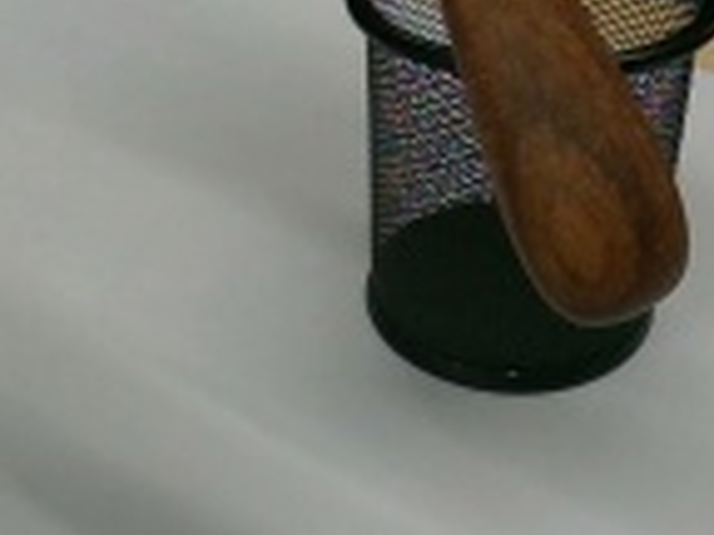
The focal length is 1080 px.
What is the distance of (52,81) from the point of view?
43.6 centimetres

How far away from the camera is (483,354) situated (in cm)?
28.2

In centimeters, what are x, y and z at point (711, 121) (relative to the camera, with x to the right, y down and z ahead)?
(12.8, -5.2, 39.8)

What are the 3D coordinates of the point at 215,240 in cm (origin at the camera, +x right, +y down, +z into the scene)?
(-4.6, -0.8, 34.8)

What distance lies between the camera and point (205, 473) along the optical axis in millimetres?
268

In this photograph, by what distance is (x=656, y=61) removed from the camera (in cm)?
23.4

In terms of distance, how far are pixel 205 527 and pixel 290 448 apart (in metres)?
0.03

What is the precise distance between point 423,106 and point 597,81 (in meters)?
0.07

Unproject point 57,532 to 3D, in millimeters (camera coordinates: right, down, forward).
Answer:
(-72, 64, 254)

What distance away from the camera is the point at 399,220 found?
0.905 ft

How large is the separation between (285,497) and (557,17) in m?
0.14

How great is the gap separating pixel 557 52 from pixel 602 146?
1.7 cm

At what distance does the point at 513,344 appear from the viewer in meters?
0.28

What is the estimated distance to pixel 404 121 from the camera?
0.835 feet

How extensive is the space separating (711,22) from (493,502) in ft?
0.40

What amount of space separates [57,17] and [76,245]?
17.7cm

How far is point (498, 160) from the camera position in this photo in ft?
0.61

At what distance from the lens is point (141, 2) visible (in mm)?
493
